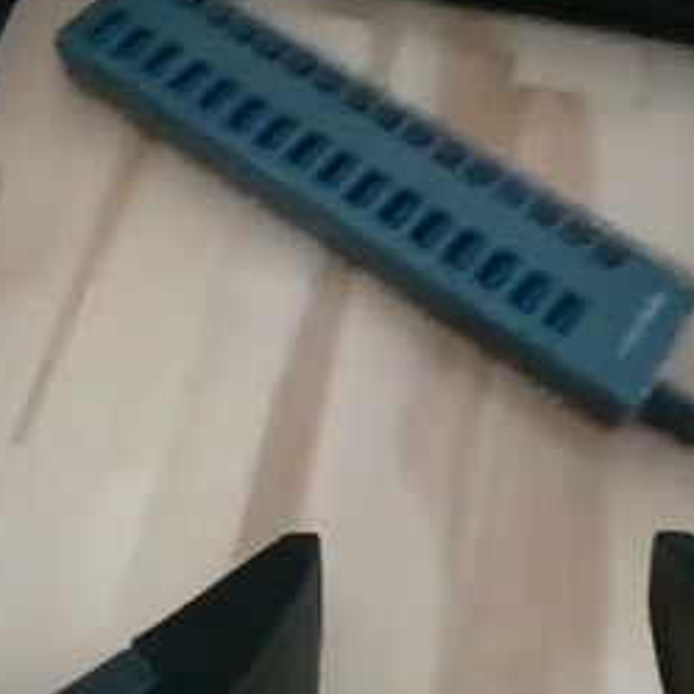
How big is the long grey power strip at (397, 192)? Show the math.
Real span ~ 22.5 cm
Edge pixels: (92, 2), (664, 360)
Span in pixels = sqrt((664 - 92)**2 + (360 - 2)**2) = 675 px
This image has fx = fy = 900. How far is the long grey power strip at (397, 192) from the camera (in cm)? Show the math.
Depth = focal length * real span / span in pixels = 900 * 22.5 / 675 = 30.0 cm
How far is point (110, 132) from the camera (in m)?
0.312
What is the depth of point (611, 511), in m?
0.268
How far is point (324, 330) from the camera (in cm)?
28.6
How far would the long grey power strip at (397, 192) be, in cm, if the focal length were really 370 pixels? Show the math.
Depth = focal length * real span / span in pixels = 370 * 22.5 / 675 = 12.3 cm
